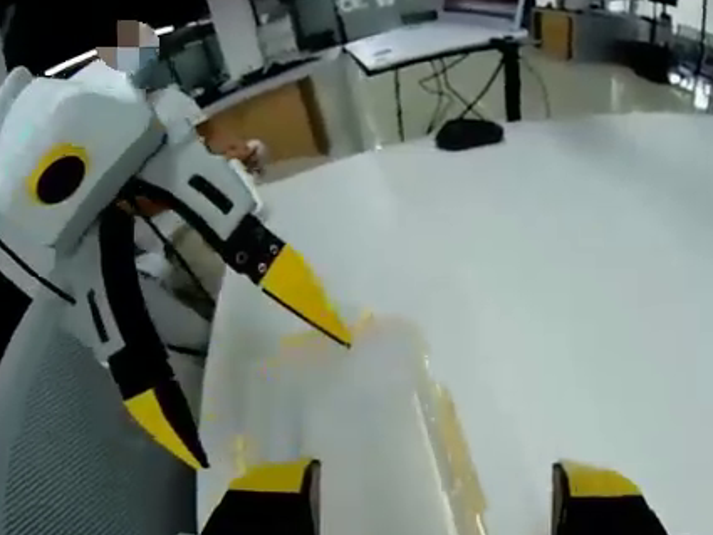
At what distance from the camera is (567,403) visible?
0.617 feet

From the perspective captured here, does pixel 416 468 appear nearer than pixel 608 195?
Yes

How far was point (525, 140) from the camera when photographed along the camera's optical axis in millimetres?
458

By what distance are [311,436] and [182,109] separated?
0.976m

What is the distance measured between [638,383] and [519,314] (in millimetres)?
107

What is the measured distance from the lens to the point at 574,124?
47.3 centimetres

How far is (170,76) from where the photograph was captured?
3408mm

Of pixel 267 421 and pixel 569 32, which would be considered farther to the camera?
pixel 569 32

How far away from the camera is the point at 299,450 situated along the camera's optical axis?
0.225 m

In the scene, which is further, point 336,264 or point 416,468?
point 336,264

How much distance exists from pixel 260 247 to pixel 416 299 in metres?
0.175

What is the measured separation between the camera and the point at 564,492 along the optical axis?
0.229 ft

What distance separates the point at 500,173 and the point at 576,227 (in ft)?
0.431

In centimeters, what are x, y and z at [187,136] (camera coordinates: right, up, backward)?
(-7.9, 6.0, -14.1)

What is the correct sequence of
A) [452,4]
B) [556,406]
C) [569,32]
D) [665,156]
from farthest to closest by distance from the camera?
1. [569,32]
2. [452,4]
3. [665,156]
4. [556,406]

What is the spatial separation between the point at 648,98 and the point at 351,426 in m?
3.965

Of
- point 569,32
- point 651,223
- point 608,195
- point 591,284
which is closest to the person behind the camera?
point 591,284

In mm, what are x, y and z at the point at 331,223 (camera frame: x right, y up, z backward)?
(-30, 51, -415)

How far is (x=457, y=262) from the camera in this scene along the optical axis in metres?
0.310

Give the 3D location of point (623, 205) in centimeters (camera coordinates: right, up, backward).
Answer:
(28.5, 7.9, -30.6)

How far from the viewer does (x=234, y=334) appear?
1.085 feet

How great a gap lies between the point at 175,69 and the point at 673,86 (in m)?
5.913

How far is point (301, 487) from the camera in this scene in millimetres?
84
